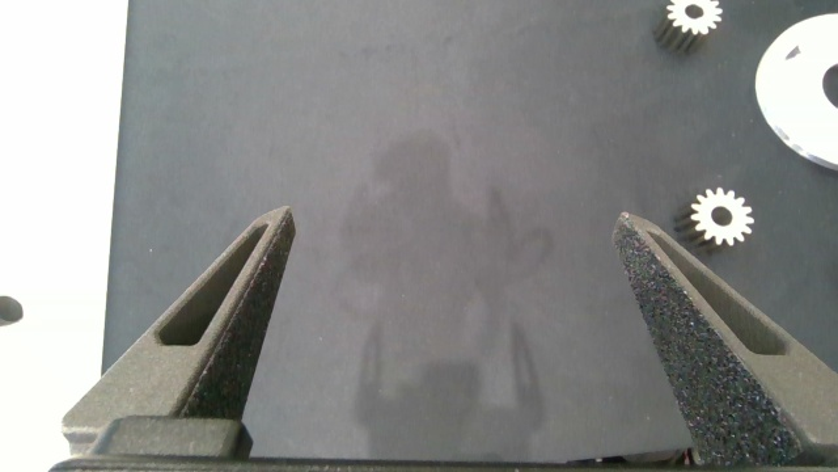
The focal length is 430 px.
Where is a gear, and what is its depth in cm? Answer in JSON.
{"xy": [720, 216], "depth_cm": 30.4}
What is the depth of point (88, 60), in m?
0.391
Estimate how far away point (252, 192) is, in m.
0.350
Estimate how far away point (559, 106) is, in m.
0.352
